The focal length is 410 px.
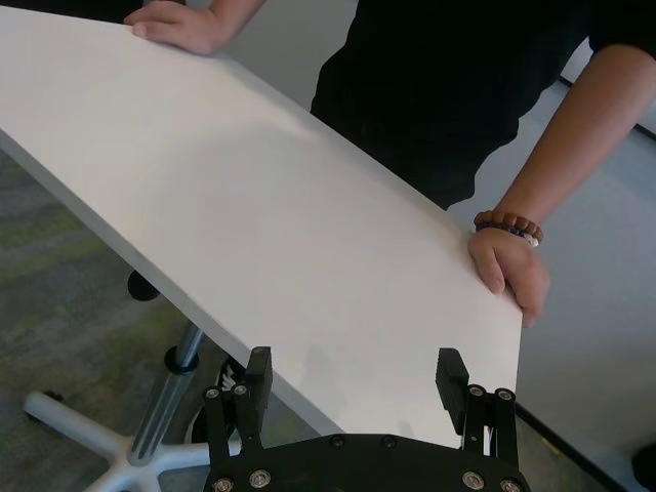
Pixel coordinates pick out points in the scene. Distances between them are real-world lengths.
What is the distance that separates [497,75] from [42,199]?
1355 millimetres

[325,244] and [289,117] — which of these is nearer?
[325,244]

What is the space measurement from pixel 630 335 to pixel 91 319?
1601mm

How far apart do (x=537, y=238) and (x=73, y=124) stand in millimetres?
465

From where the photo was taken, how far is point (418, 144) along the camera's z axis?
71.0 centimetres

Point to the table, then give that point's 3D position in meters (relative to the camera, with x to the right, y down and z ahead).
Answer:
(255, 204), at (-0.062, -0.038, 0.350)

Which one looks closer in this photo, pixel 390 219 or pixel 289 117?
pixel 390 219

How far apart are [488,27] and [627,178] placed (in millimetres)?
866

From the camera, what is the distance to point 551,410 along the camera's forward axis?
1.479m

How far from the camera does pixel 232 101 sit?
483mm

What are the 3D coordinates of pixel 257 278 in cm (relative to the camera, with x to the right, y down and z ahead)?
(-5.0, 2.1, 28.7)

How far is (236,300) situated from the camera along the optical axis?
263 millimetres

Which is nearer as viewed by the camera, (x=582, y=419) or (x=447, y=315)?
(x=447, y=315)

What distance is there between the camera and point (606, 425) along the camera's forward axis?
1405 millimetres

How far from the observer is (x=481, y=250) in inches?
17.44

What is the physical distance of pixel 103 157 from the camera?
0.303m

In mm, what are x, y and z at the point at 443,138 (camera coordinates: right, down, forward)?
(198, -188, 693)

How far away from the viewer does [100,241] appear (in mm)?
1266
